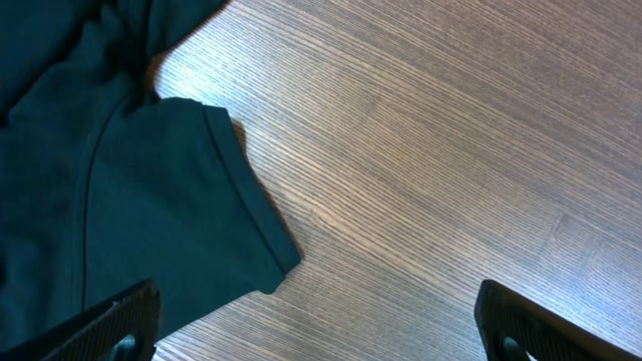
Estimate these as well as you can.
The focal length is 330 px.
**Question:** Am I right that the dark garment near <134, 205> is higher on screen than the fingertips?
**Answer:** yes

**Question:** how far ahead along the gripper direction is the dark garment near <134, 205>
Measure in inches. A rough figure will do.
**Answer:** 4 in

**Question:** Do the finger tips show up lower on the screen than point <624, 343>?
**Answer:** no

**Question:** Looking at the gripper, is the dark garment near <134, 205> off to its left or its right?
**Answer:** left

